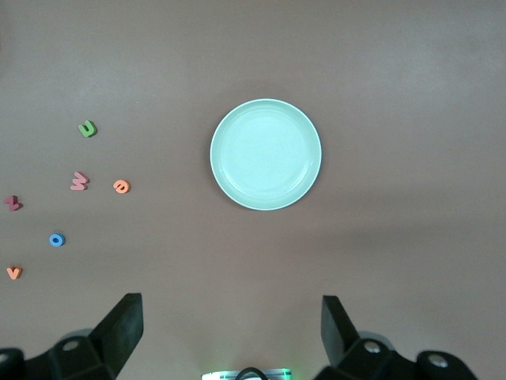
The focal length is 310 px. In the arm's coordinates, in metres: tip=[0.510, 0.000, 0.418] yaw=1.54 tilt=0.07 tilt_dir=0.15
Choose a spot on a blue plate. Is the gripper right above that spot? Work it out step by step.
Blue plate: pixel (266, 148)
Spot straight below the gripper: (244, 183)
Offset right in the picture ≈ 0.041 m
Offset up in the picture ≈ 0.063 m
Picture right, in the arm's axes = (cos(yaw), sin(yaw)) = (cos(1.54), sin(1.54)) = (0.031, 1.000)
Picture up, in the arm's axes = (-sin(yaw), cos(yaw)) = (-1.000, 0.031)
Move = offset right × picture right + offset up × picture up = 0.041 × (0.031, 1.000) + 0.063 × (-1.000, 0.031) = (-0.062, 0.043) m
Goal = tip + move = (0.510, 0.000) + (-0.062, 0.043) = (0.448, 0.043) m
Length of the move = √((-0.062)² + 0.043²) = 0.075 m
Lined up (within 0.02 m)? 0.075 ≥ 0.02, so no
